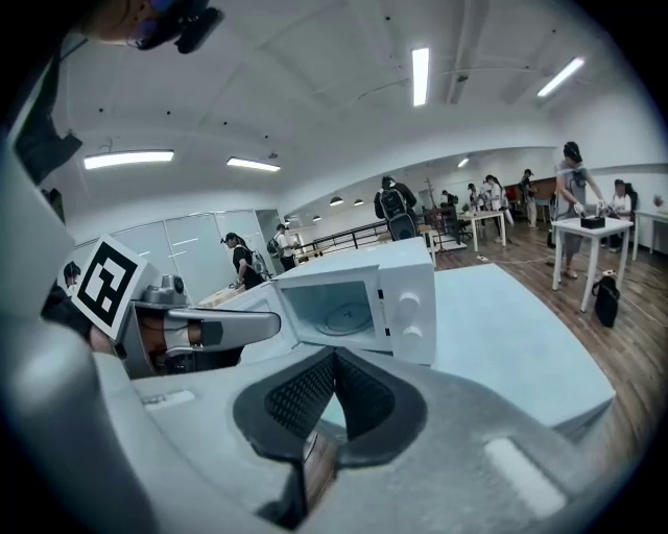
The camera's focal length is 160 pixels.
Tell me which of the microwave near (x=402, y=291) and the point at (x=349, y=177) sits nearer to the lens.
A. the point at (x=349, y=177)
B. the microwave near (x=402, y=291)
B
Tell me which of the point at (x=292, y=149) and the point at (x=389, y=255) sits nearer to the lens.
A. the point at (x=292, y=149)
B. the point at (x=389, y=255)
B
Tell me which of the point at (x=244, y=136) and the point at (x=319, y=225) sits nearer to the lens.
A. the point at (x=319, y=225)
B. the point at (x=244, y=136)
B
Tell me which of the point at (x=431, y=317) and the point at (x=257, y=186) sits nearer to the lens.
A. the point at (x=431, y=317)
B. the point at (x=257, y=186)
A
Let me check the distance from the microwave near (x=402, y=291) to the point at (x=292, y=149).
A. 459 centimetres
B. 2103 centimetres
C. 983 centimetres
A
